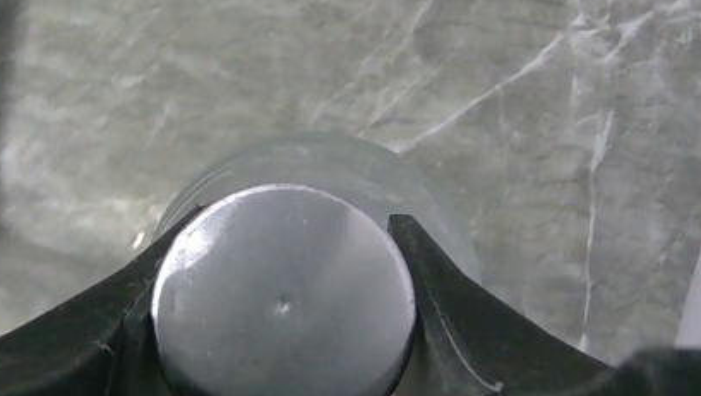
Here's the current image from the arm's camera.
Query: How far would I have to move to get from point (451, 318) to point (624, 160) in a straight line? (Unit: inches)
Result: Roughly 12.0 inches.
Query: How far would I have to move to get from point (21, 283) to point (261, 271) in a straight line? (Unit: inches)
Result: Roughly 12.5 inches.
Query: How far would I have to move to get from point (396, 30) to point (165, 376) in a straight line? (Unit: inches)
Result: Roughly 12.2 inches.
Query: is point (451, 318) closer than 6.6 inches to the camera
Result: yes
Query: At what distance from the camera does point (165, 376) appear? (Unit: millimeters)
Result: Looks like 98 millimeters.
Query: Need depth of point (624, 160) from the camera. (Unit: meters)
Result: Approximately 0.367 meters.
